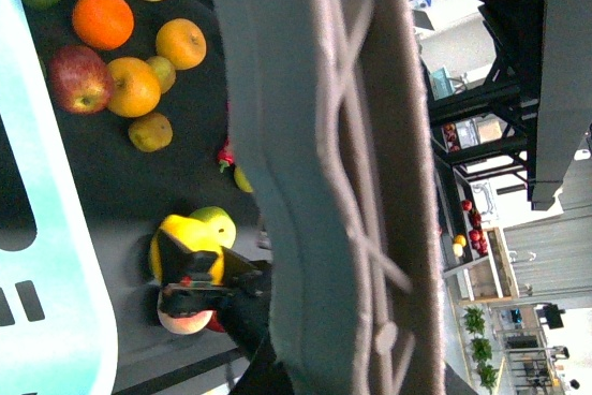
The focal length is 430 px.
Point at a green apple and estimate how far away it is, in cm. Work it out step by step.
Pixel: (215, 217)
Edges: (201, 208), (235, 239)
Span in pixels = √((235 − 201)² + (239 − 208)²) = 46 px
Physical span ≈ 7.1 cm
Depth = focal length × physical span / span in pixels = 430 × 7.1 / 46 = 66.4 cm
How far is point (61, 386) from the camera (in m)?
0.199
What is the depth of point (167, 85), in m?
0.671
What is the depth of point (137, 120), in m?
0.612
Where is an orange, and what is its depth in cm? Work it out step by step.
Pixel: (101, 18)
Edges: (72, 20), (133, 20)
Span in pixels = 133 − 72 = 61 px
Physical span ≈ 7.7 cm
Depth = focal length × physical span / span in pixels = 430 × 7.7 / 61 = 54.3 cm
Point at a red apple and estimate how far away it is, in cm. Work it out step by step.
Pixel: (82, 78)
Edges: (82, 45), (82, 113)
Span in pixels = 113 − 45 = 68 px
Physical span ≈ 8.2 cm
Depth = focal length × physical span / span in pixels = 430 × 8.2 / 68 = 51.9 cm
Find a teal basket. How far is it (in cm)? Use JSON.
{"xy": [33, 330], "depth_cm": 21.1}
